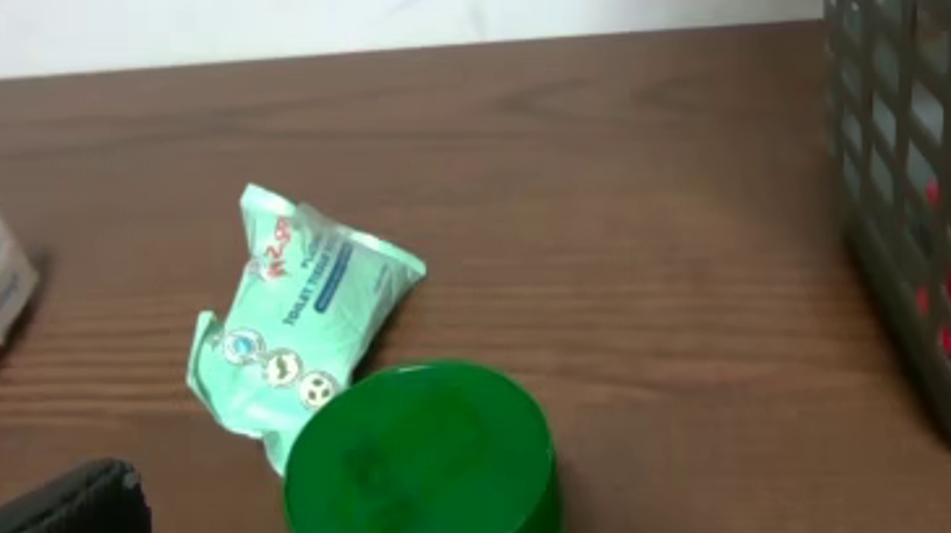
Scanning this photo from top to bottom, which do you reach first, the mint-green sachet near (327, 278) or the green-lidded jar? The mint-green sachet
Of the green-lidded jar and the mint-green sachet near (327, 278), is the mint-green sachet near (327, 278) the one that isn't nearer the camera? Yes
